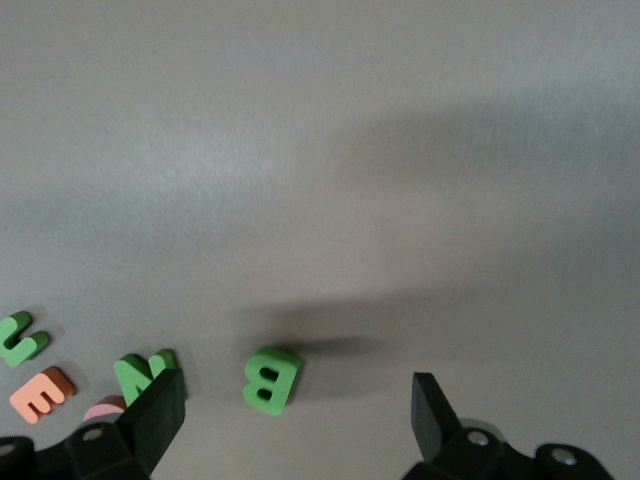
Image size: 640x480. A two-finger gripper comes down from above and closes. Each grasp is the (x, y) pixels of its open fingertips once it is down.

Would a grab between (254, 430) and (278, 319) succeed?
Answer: Yes

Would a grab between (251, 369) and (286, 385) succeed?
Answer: No

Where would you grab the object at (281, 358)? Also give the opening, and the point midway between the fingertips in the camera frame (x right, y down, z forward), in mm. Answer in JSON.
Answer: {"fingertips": [[226, 361], [312, 393]], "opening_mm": 48, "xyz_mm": [-28, 68, 200]}

